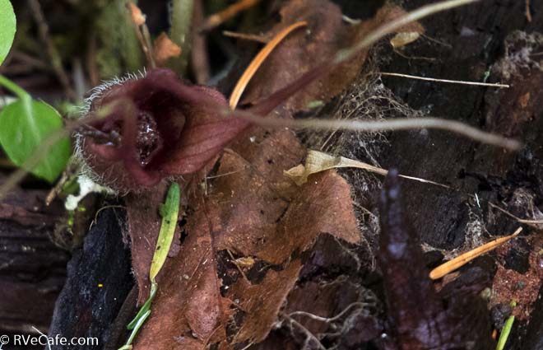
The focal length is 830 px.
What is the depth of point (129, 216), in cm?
13.2
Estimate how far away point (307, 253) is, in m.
0.123
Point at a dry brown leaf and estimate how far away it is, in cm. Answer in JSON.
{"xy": [336, 161], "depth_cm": 12.7}
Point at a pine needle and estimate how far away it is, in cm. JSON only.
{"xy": [259, 63], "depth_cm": 14.8}
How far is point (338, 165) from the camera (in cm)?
12.7
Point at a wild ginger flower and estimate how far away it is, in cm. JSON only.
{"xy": [154, 130], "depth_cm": 13.2}
